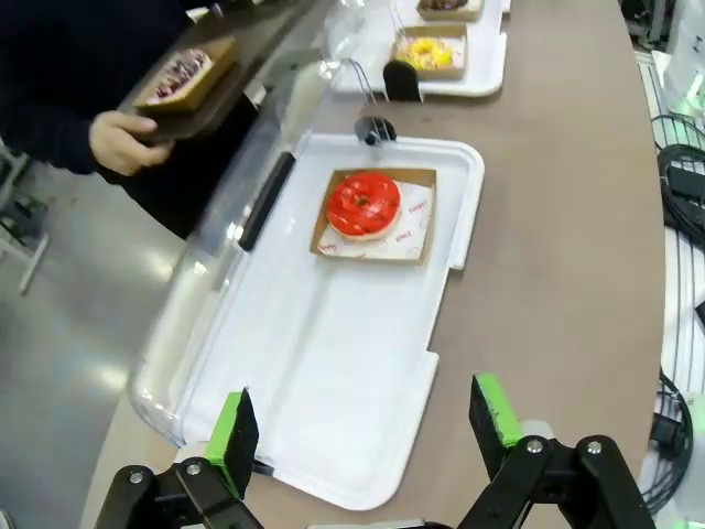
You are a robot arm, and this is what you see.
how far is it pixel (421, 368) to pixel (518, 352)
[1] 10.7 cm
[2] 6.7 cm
1
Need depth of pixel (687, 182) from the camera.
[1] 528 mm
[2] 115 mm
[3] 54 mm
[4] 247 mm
1
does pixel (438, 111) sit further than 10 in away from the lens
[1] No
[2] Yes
2
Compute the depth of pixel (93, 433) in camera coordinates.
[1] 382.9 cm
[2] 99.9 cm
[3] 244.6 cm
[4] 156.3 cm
4
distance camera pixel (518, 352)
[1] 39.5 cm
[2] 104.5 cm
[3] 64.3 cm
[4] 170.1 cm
1
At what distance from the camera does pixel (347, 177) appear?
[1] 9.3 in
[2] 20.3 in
2
